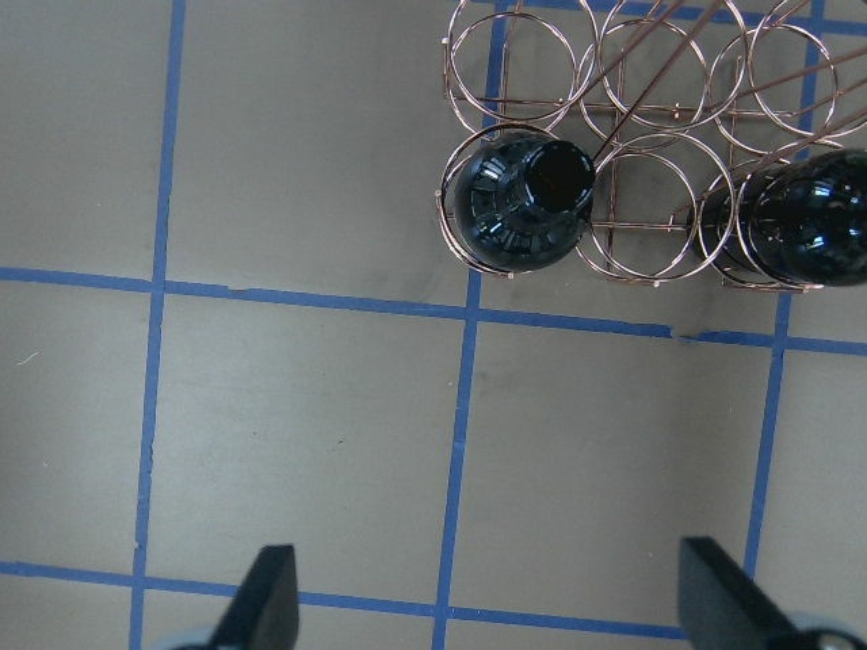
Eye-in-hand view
- wrist-cam vertical offset from the gripper's centerline to the wine bottle at [524, 188]: up 10.2 cm
- gripper advance to level with the wine bottle at [524, 188]: 7.7 cm
- the wine bottle at [524, 188] side-to-side offset from the jaws: right 2.0 cm
